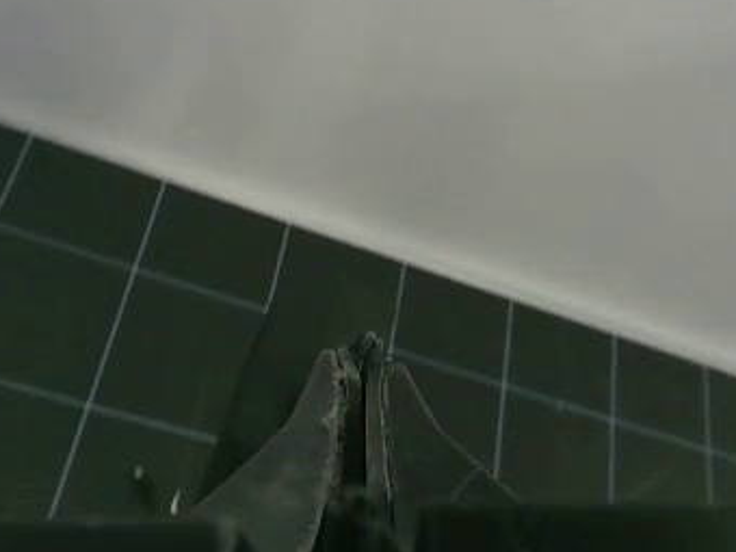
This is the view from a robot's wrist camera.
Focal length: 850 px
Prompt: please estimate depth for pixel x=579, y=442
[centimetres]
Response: approx. 71.7 centimetres

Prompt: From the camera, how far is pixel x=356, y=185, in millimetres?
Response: approx. 660 millimetres

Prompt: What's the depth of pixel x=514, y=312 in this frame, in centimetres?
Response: approx. 74.8 centimetres

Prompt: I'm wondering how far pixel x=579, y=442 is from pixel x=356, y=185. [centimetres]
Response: approx. 28.8 centimetres

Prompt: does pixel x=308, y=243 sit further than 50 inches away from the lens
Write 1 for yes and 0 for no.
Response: 0

